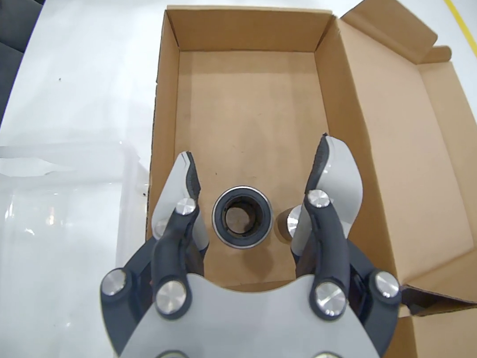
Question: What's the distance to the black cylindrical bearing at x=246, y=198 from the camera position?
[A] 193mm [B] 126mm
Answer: A

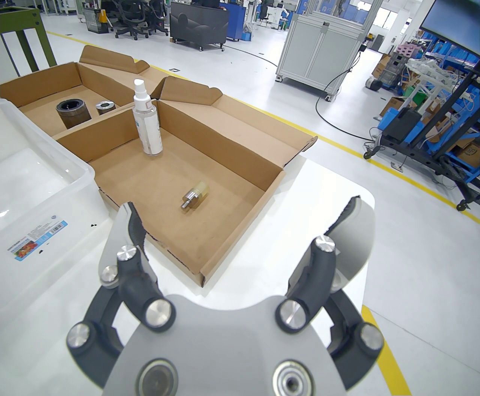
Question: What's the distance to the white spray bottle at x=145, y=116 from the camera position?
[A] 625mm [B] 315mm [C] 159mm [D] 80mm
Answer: B

